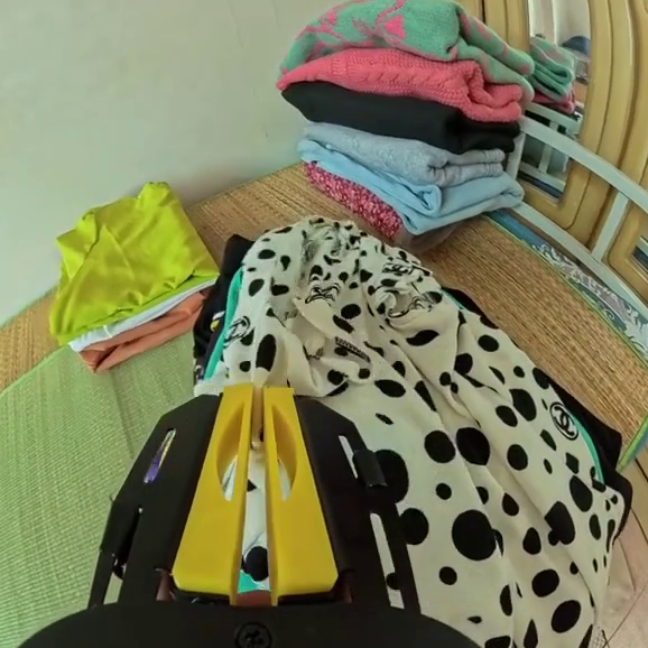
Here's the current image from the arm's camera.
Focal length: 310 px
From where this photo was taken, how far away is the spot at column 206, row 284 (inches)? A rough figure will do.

19 inches

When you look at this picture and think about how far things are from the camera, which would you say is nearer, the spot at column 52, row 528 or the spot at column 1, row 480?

the spot at column 52, row 528

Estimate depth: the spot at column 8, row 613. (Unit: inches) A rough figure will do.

6 inches

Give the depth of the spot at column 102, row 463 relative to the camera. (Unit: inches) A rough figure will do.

13 inches

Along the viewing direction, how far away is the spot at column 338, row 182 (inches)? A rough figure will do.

24 inches

